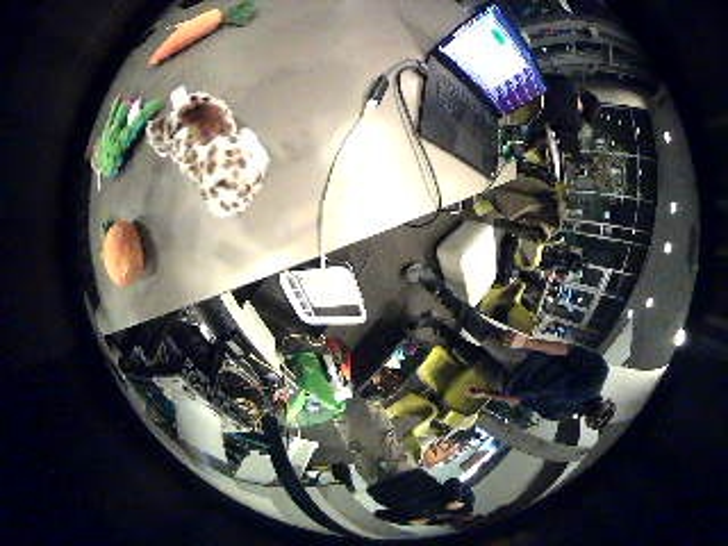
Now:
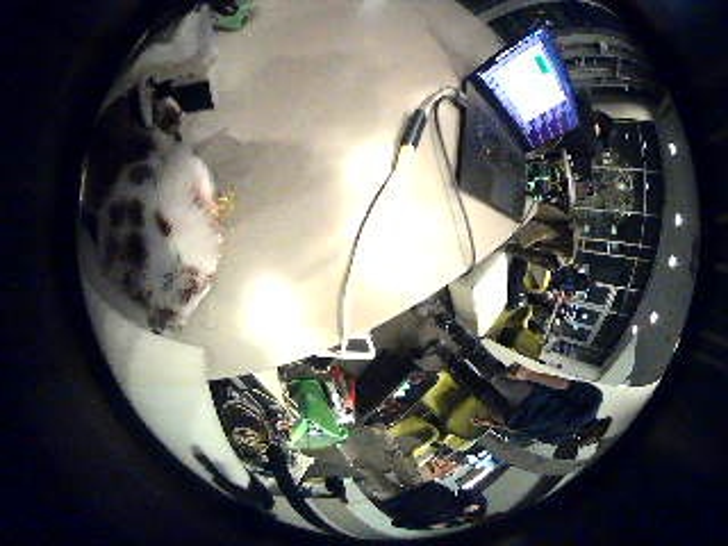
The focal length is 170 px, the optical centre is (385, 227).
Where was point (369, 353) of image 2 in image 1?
[360, 317]
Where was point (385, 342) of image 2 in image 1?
[379, 311]
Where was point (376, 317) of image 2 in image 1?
[350, 236]
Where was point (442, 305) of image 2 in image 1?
[432, 273]
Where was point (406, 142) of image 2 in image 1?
[369, 98]
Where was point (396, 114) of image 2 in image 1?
[364, 81]
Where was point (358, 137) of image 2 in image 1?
[333, 96]
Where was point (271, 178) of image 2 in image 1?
[272, 123]
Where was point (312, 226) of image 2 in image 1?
[299, 155]
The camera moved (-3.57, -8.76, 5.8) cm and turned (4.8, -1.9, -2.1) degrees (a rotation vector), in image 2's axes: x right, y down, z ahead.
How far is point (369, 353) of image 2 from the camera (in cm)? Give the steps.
Match in image 1: (360, 317)
Lens distortion: too large to triangulate
Estimated depth ≈ 65.7 cm
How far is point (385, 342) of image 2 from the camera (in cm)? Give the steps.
Match in image 1: (379, 311)
Lens distortion: too large to triangulate
Estimated depth ≈ 102.8 cm
